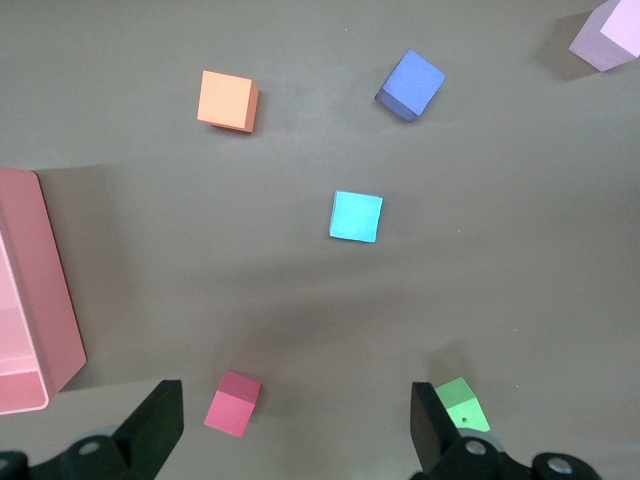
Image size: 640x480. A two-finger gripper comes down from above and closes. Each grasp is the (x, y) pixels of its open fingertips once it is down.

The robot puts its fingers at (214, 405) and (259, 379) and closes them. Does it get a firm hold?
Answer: No

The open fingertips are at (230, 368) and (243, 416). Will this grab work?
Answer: No

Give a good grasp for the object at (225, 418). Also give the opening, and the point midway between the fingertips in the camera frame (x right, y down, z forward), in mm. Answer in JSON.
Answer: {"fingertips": [[209, 392], [258, 410]], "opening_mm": 79, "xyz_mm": [-136, 240, 588]}

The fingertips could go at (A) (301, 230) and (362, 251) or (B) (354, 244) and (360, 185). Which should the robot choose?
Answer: B

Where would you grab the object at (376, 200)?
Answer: [[324, 210], [382, 218]]

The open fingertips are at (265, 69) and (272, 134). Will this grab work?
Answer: No

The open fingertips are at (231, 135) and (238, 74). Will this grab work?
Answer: Yes

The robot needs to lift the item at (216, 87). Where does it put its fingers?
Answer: [[226, 72], [232, 136]]

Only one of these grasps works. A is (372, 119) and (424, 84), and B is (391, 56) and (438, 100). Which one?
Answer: B

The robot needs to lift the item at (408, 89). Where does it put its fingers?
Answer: [[383, 68], [431, 105]]

